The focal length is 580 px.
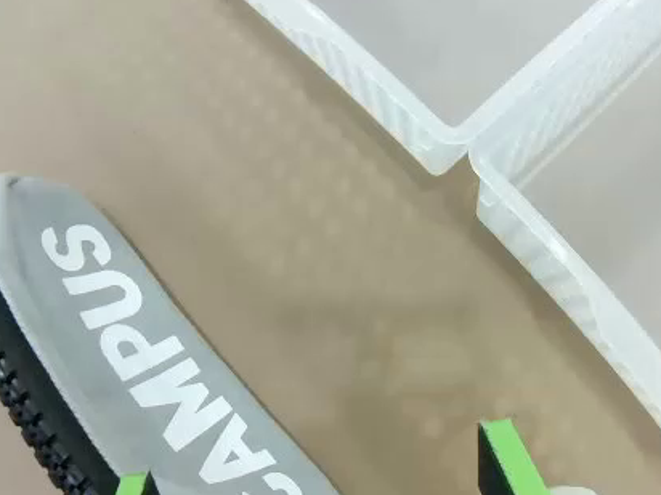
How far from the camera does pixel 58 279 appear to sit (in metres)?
0.201

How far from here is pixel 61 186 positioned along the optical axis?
0.234 m

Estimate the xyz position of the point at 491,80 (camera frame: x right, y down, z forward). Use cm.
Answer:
(7.5, -7.8, 25.6)

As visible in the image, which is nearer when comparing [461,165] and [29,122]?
[461,165]

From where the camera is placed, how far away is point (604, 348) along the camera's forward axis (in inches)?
8.93

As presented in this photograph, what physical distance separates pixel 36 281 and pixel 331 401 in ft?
0.420

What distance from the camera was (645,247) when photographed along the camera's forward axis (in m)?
0.236

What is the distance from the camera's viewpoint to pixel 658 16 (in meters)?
0.224

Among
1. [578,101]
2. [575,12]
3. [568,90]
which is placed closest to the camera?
[568,90]

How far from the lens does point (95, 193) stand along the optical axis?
0.876 ft

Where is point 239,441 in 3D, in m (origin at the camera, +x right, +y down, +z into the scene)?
(-0.035, 0.075, 0.215)

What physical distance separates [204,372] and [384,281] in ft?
0.276

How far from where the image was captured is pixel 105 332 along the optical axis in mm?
206

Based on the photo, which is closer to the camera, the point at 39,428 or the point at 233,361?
the point at 39,428

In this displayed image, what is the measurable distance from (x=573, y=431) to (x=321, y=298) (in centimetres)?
12.4

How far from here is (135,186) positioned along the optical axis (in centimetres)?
26.5

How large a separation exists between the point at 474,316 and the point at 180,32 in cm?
19.9

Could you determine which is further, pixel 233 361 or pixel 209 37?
pixel 209 37

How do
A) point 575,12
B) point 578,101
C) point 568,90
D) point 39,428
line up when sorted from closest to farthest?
point 39,428, point 568,90, point 578,101, point 575,12

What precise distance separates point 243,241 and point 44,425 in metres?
0.126

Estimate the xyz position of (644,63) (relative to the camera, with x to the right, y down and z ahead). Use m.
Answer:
(0.155, -0.094, 0.251)

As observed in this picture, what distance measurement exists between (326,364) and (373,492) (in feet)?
0.192

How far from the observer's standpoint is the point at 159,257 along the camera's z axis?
258mm
